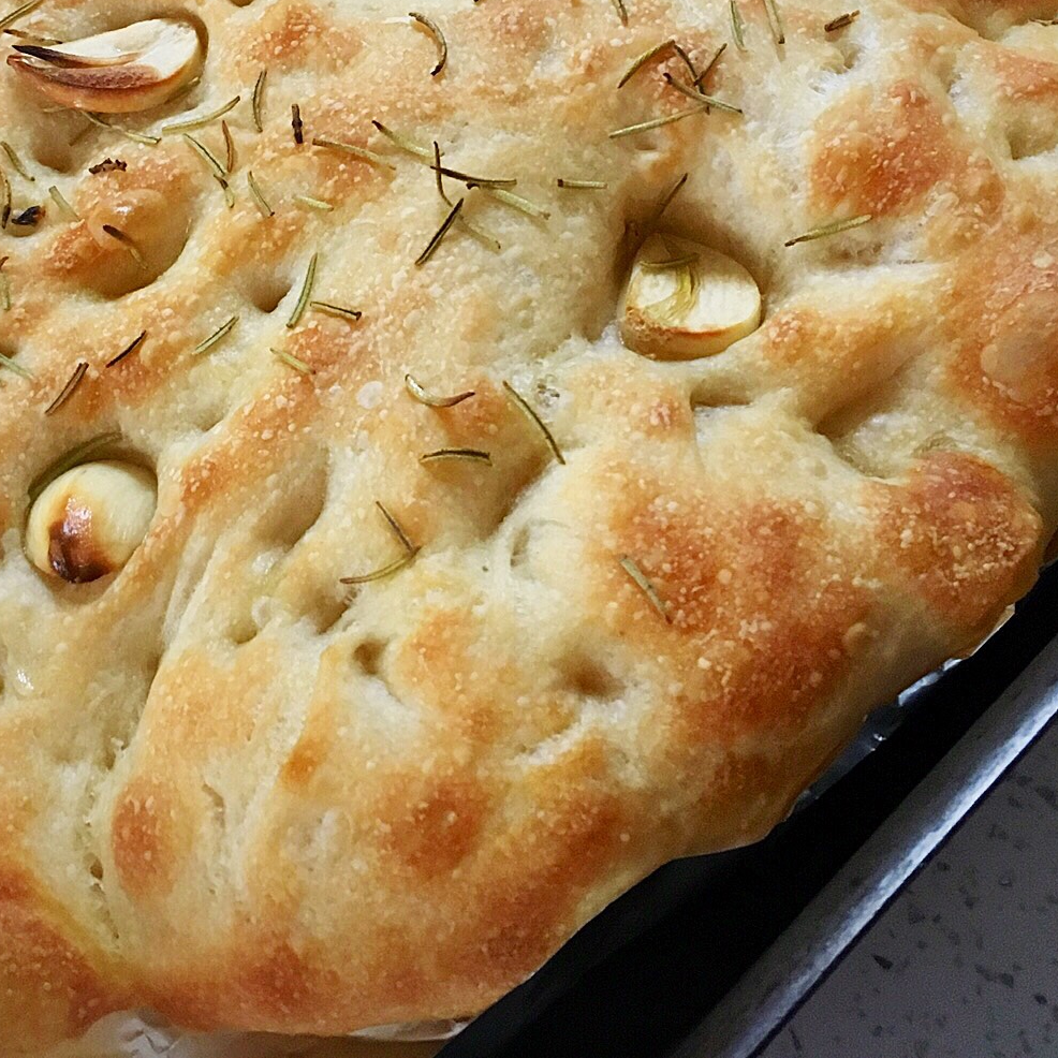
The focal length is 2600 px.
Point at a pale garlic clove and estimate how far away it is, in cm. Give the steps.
Position in the image: (114, 64)
Endpoints: (24, 78), (202, 52)
Size in the image = √((202 − 24)² + (78 − 52)²) = 180 px
True size ≈ 2.7 cm
Depth = focal length × true size ÷ size in the image = 2600 × 2.7 ÷ 180 = 39.0 cm
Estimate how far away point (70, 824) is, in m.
0.35
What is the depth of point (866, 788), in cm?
37.8
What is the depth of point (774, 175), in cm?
37.9
